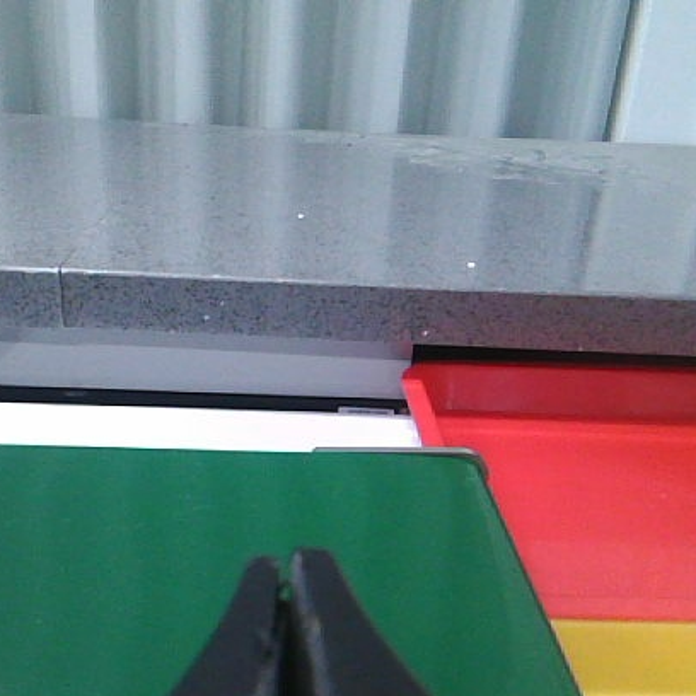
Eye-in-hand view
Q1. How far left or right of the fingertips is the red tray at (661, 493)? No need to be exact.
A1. 21 centimetres to the right, approximately.

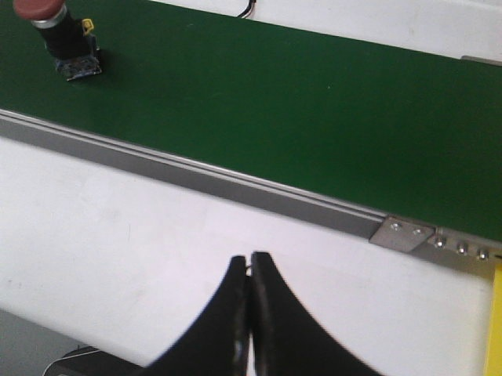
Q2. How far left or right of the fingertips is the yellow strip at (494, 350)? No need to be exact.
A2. 17 centimetres to the right, approximately.

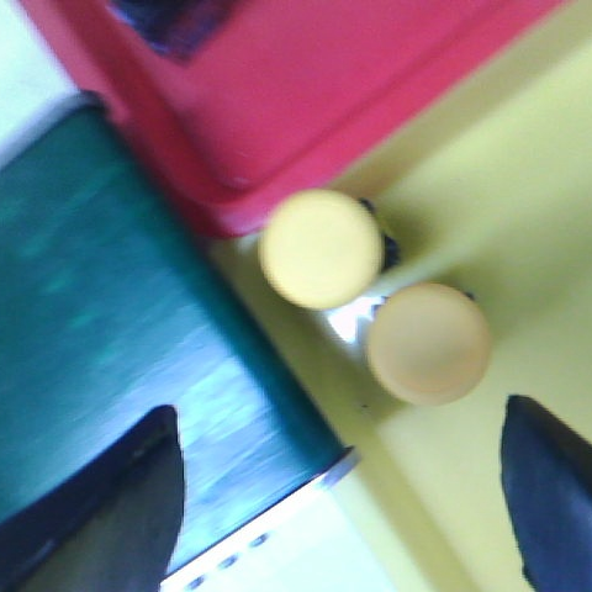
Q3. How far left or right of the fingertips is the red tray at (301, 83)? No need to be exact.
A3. 2 centimetres to the left, approximately.

